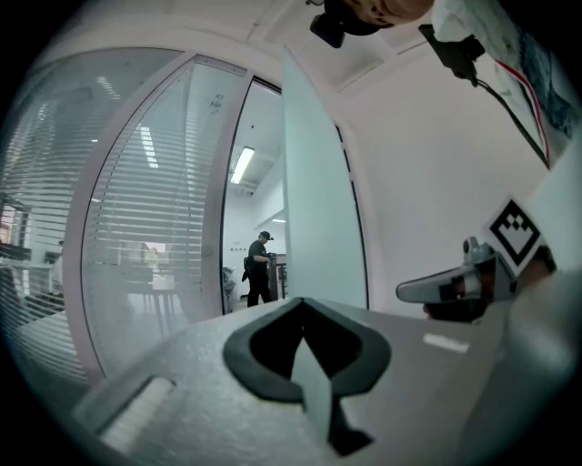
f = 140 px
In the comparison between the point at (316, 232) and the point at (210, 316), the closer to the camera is the point at (210, 316).
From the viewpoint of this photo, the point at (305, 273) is 54.0 centimeters away.
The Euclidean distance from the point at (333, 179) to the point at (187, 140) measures 75.6 centimeters.
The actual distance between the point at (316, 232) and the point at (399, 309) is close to 87.6 centimeters.
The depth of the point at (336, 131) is 102.2 centimeters.
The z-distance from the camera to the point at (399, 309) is 75.6 centimeters.
